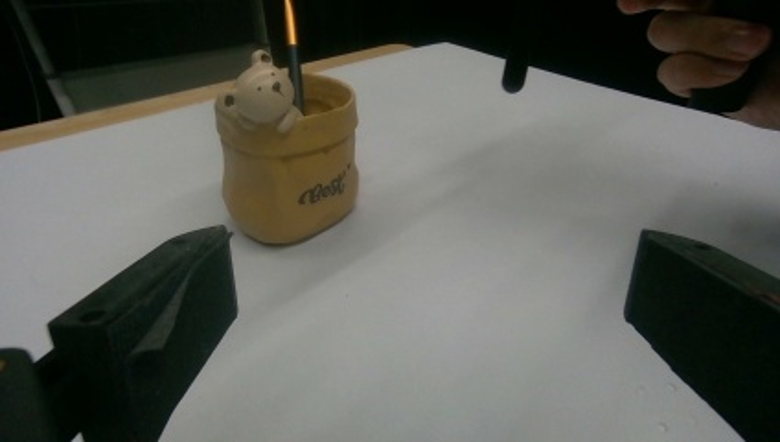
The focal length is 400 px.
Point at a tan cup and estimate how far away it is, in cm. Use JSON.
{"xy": [291, 170], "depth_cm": 21.0}
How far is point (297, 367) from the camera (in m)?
0.177
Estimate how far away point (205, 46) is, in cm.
160.9
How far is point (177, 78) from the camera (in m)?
1.581
